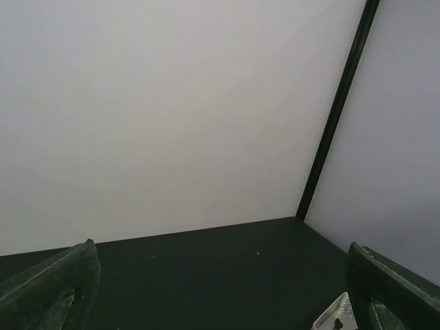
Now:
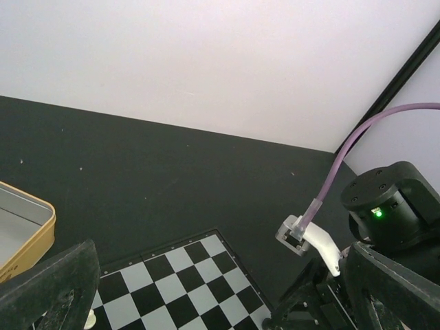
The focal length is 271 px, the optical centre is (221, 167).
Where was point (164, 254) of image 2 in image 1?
out of view
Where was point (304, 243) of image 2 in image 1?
out of view
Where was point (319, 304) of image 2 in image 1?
out of view
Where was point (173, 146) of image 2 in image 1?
[141, 261]
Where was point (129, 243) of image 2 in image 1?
out of view
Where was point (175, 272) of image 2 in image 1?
out of view
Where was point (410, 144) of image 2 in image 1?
[352, 195]
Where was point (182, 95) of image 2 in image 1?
[142, 209]
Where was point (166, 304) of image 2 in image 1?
out of view
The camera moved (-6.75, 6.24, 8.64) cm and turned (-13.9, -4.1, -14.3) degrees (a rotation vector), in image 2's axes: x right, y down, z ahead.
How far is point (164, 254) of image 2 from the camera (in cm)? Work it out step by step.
Match in image 1: out of view, so can't triangulate
Depth by eye ≈ 37.7 cm
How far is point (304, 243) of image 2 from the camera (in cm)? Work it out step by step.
Match in image 1: out of view, so can't triangulate
Depth by eye ≈ 29.9 cm
